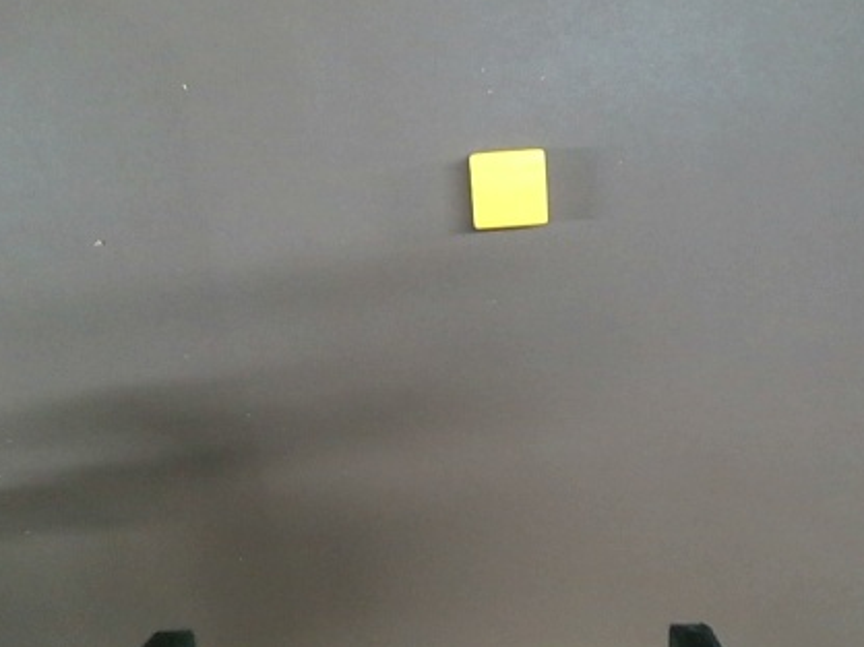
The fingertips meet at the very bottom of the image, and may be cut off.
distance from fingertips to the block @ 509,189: 41.6 cm.
